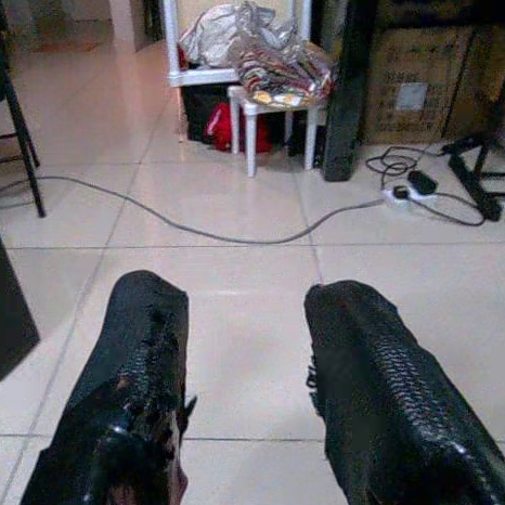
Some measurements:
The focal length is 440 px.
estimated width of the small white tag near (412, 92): 9.7 cm
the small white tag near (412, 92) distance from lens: 154.0 cm
